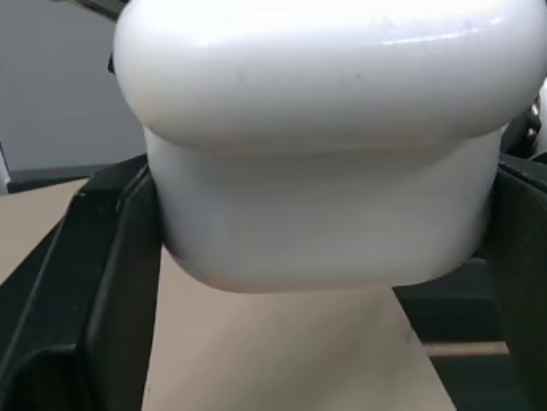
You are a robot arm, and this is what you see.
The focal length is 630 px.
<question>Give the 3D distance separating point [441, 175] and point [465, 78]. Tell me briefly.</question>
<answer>About 1.9 centimeters, straight-line.</answer>
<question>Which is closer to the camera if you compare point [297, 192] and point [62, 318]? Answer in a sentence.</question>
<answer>Point [62, 318] is closer.</answer>
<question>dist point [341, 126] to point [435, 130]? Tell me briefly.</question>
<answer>Just about 1.1 centimeters.</answer>
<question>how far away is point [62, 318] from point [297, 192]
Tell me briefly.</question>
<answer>Somewhere around 3.6 centimeters.</answer>
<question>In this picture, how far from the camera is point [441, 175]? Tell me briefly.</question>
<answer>Around 8.5 centimeters.</answer>
